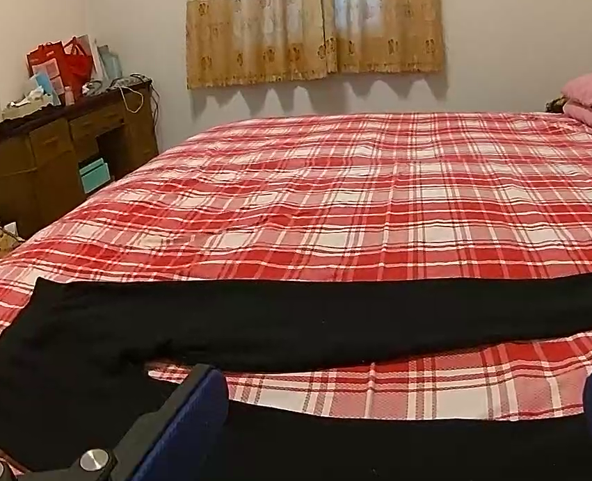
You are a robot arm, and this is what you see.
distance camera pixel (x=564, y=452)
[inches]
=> 9.5 inches
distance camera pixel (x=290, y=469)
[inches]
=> 11.9 inches
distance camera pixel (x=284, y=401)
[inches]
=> 14.8 inches
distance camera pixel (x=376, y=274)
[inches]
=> 21.4 inches
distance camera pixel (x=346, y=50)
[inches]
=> 86.6 inches
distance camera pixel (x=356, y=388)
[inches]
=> 14.6 inches
